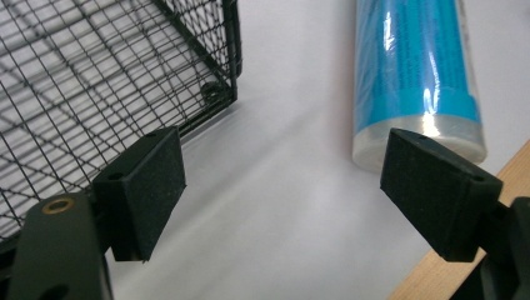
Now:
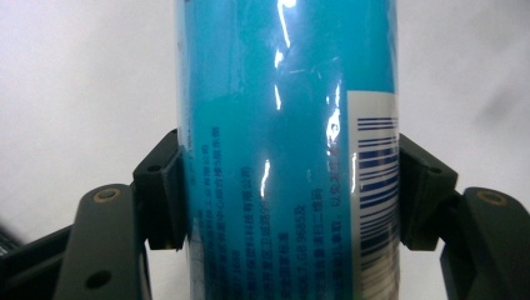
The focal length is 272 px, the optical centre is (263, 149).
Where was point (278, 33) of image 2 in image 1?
out of view
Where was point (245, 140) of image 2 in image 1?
out of view
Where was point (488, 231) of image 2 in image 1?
on the gripper
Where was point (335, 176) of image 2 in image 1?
out of view
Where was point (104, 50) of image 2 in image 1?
out of view
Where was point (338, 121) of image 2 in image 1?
out of view
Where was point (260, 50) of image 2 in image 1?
out of view
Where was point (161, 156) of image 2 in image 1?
on the gripper
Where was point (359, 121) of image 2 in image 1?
out of view
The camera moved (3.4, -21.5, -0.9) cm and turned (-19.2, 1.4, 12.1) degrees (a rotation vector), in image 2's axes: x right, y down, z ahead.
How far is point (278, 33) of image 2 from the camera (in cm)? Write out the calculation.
In image 1: out of view, so can't triangulate
Depth by eye ≈ 6.3 cm
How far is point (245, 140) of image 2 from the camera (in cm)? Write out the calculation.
In image 1: out of view, so can't triangulate
Depth by eye ≈ 6.6 cm
